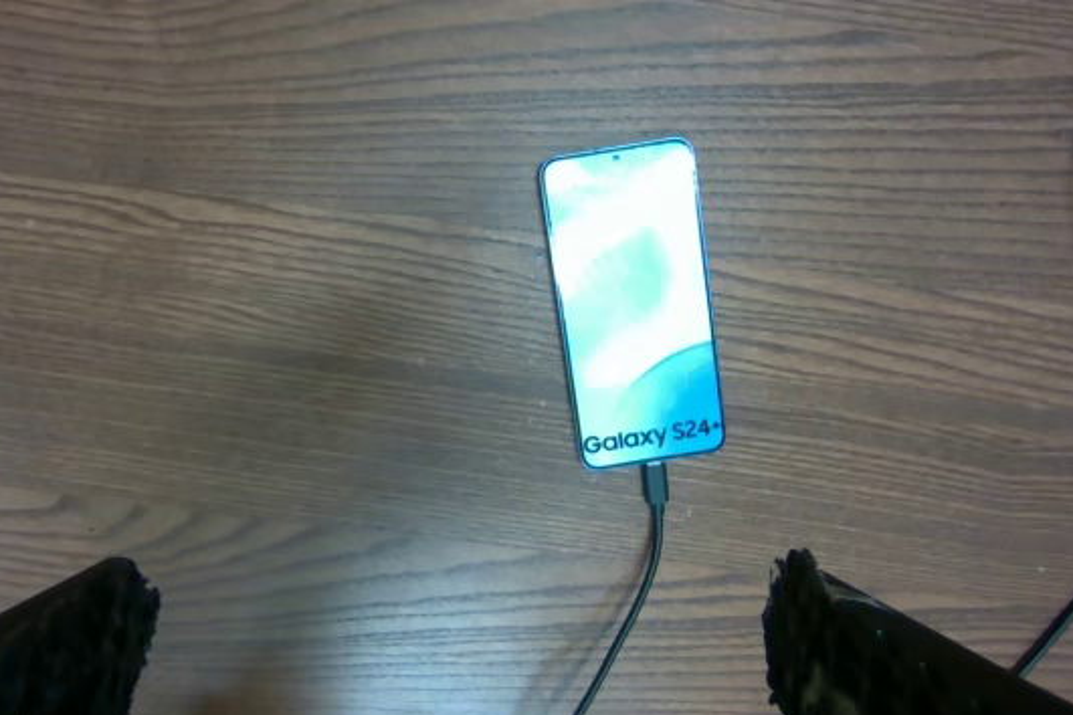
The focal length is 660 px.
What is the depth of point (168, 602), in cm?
35.1
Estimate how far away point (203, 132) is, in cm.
32.2
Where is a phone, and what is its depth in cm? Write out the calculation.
Pixel: (621, 192)
Endpoints: (615, 148), (657, 460)
Span in the image = sqrt((657 - 615)**2 + (460 - 148)**2) = 315 px
Real span ~ 15.7 cm
Distance = focal length * real span / span in the image = 660 * 15.7 / 315 = 32.9 cm
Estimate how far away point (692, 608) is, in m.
0.355
